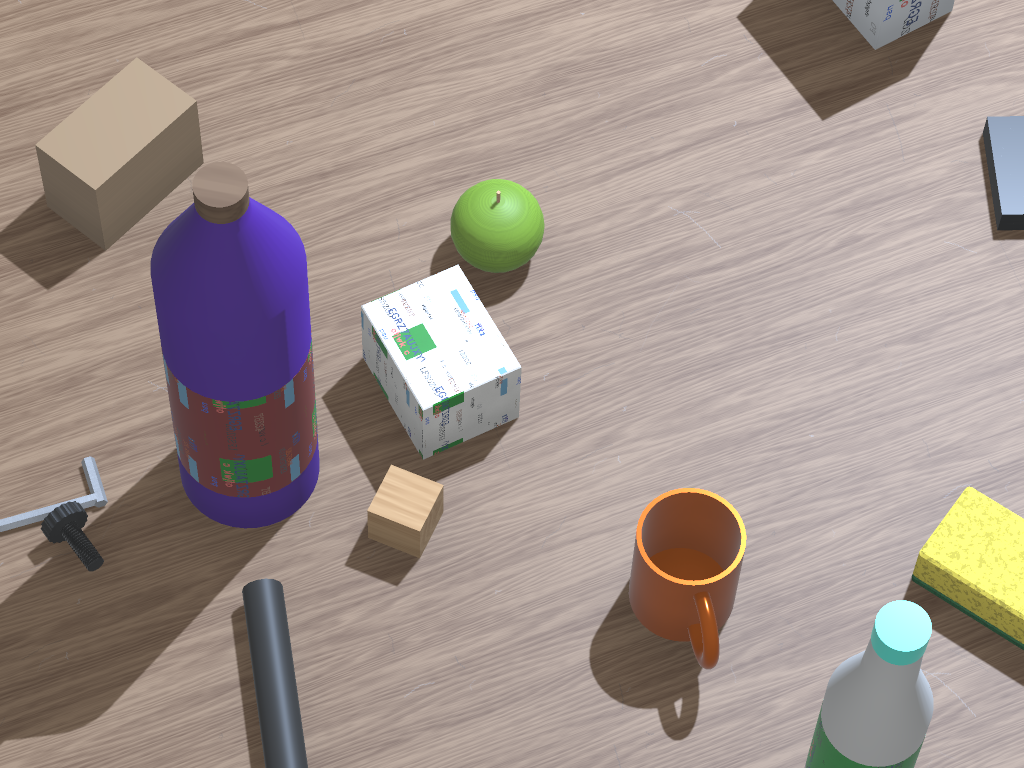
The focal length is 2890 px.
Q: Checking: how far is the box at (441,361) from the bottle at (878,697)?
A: approx. 0.38 meters
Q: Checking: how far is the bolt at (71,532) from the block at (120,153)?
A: approx. 0.26 meters
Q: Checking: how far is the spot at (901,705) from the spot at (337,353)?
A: approx. 0.49 meters
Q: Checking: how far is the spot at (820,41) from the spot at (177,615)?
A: approx. 0.62 meters
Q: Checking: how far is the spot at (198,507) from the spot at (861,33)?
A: approx. 0.58 meters
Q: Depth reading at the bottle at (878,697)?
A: approx. 1.57 meters
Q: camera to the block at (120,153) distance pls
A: approx. 1.87 meters
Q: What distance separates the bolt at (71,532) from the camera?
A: approx. 1.78 meters
